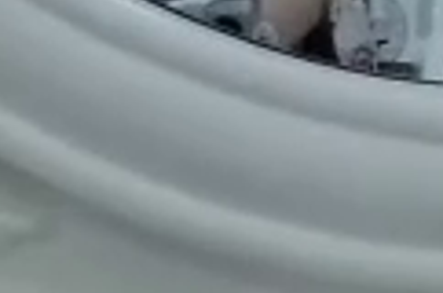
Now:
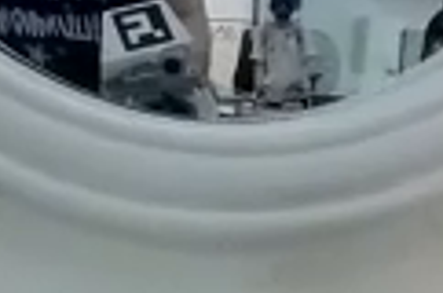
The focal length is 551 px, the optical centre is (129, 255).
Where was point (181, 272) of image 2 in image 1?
out of view
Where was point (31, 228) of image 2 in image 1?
[110, 263]
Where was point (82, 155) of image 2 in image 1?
[215, 141]
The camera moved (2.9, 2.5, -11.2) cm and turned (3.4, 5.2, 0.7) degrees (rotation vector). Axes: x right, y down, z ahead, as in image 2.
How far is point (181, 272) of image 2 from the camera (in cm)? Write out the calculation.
In image 1: out of view, so can't triangulate
Depth ≈ 27.1 cm
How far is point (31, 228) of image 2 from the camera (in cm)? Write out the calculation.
In image 1: (110, 263)
Lens distortion: small
With the camera's turn undone = (110, 263) rotated by (-3.4, -5.2, -0.7) degrees = (60, 297)
Shift in y = 297 − 228 = 69 px
Pixels from centre = 297 − 255 = 42 px
Depth = (focal length × move down − pixels from centre × move ahead) / shift = (551 × 2.5 − 42 × (-11.2)) / 69 = (1377.5 − (-470.4)) / 69 = 1847.9 / 69 = 26.8 cm
